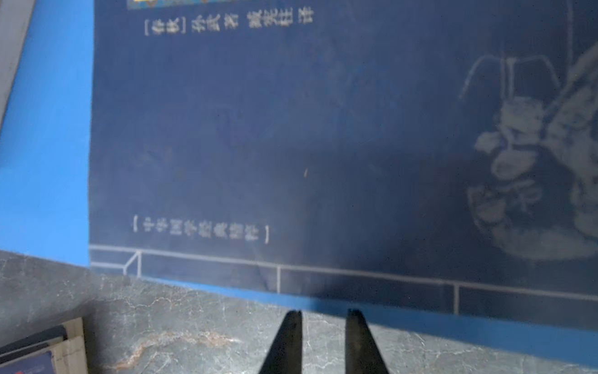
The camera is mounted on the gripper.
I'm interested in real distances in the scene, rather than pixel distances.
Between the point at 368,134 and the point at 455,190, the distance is 2.6 cm.
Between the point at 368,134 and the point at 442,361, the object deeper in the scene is the point at 442,361.
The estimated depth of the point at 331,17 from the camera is 8.1 cm.
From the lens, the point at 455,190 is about 7.5 cm away.
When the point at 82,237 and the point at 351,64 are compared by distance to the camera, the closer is the point at 351,64.
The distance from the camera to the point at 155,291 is 29.5 cm.
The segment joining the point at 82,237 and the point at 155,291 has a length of 17.1 cm.
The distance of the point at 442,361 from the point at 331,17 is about 23.2 cm.
